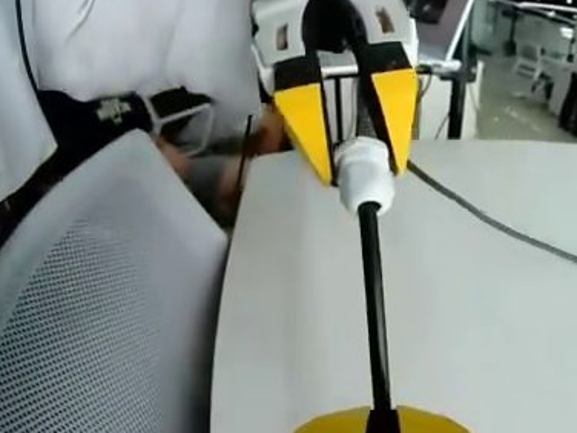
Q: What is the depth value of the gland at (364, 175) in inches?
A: 4.7 inches
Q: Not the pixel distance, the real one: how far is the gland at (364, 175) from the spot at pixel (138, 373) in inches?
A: 8.6 inches
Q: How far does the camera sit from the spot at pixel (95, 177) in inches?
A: 9.9 inches
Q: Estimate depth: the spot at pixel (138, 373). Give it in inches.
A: 8.3 inches
